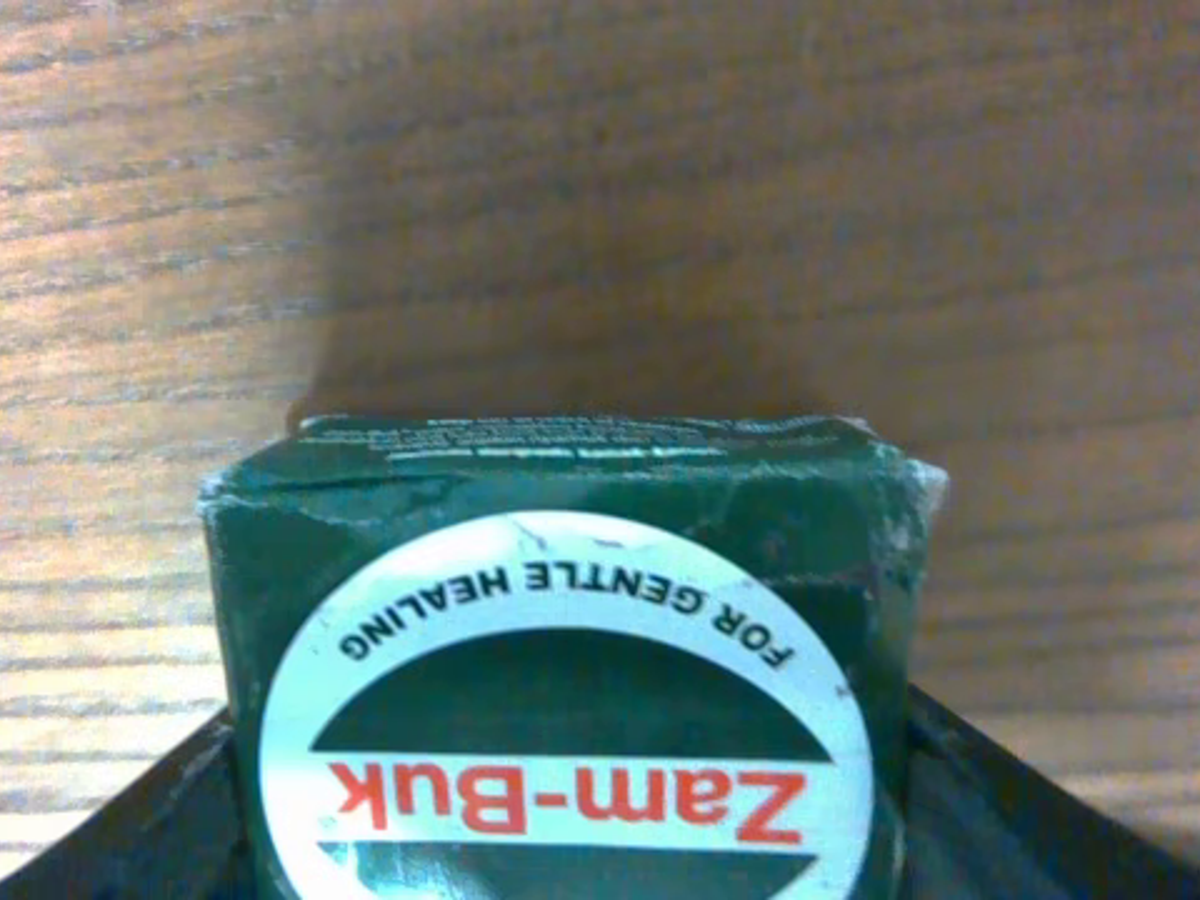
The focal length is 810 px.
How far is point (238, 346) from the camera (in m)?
0.095
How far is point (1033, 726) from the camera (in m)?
0.097
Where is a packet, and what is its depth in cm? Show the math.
Position in the image: (566, 613)
Edges: (226, 658), (906, 658)
Span in the image = 906 - 226 = 680 px
Real span ~ 5.9 cm
Distance from the camera = focal length * real span / span in the image = 810 * 5.9 / 680 = 7.0 cm
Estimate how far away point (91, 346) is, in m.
0.096
